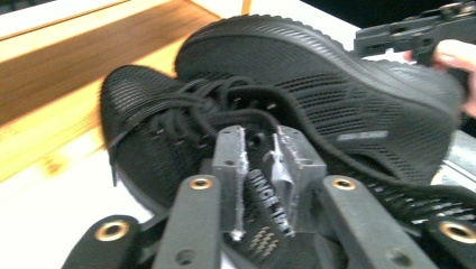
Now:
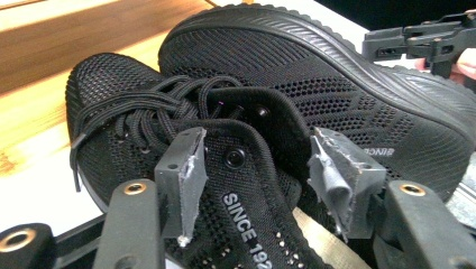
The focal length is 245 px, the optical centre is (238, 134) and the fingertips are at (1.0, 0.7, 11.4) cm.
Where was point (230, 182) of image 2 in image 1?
[253, 160]
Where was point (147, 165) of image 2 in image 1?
[182, 153]
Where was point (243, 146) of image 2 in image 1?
[262, 129]
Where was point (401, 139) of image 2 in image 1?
[392, 122]
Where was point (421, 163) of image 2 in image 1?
[412, 141]
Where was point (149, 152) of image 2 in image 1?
[184, 142]
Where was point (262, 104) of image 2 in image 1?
[272, 99]
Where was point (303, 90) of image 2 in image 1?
[305, 84]
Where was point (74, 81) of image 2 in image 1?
[107, 90]
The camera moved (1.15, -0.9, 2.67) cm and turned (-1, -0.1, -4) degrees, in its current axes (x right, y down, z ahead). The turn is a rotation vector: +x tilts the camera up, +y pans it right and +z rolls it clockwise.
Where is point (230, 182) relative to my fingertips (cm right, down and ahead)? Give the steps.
In image 1: (253, 160)
Lens distortion: small
With the camera's turn undone = (253, 160) rotated by (1, 0.1, 4) degrees = (252, 157)
Parallax in y = 157 - 182 = -25 px
Pixels from centre = 157 - 134 = 23 px
Depth = (focal length * move down - pixels from centre * move ahead) / parallax = (245 * (-0.9) - 23 * 2.67) / (-25) = (-220.5 - 61.41) / (-25) = -281.91 / (-25) = 11.3 cm
Right of the camera = (x - centre x) * depth / focal length = (230 - 238) * 11.3 / 245 = -0.4 cm
Down from the camera = (y - centre y) * depth / focal length = (182 - 134) * 11.3 / 245 = 2.2 cm
Offset = (right, down, depth) - fingertips = (-0.4, 2.2, 11.3) - (1.0, 0.7, 11.4) = (-1.4, 1.5, -0.1) cm
Would closing now pinch that exact spot? maybe
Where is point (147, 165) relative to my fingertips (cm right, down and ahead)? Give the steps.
In image 1: (182, 153)
Lens distortion: small
With the camera's turn undone = (182, 153) rotated by (1, 0.1, 4) degrees = (181, 145)
Parallax in x = 181 - 147 = 34 px
Pixels from centre = 181 - 238 = -57 px
Depth = (focal length * move right - pixels from centre * move ahead) / parallax = (245 * 1.15 - (-57) * 2.67) / 34 = (281.75 - (-152.19)) / 34 = 433.94 / 34 = 12.8 cm
Right of the camera = (x - centre x) * depth / focal length = (147 - 238) * 12.8 / 245 = -4.8 cm
Down from the camera = (y - centre y) * depth / focal length = (165 - 134) * 12.8 / 245 = 1.6 cm
Offset = (right, down, depth) - fingertips = (-4.8, 1.6, 12.8) - (1.0, 0.7, 11.4) = (-5.8, 0.9, 1.4) cm
Would closing now pinch that exact spot? no
